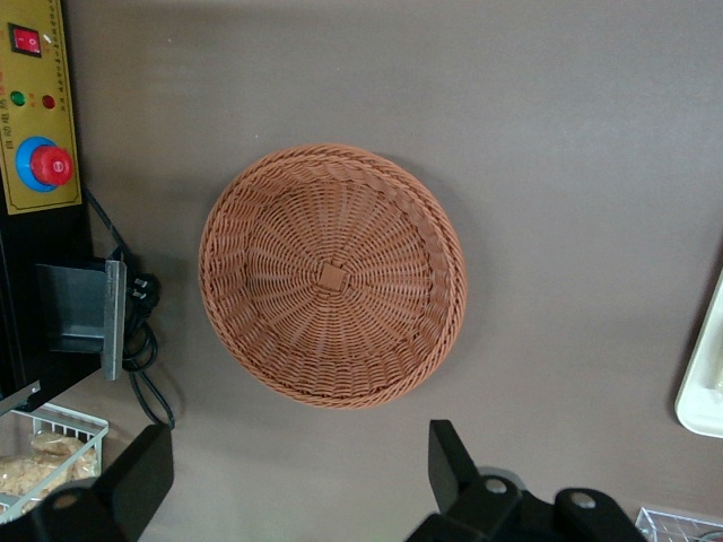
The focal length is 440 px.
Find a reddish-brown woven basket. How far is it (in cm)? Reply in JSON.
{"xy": [332, 271], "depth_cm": 49.8}
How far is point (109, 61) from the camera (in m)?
0.49
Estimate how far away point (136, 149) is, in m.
0.52
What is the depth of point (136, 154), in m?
0.52
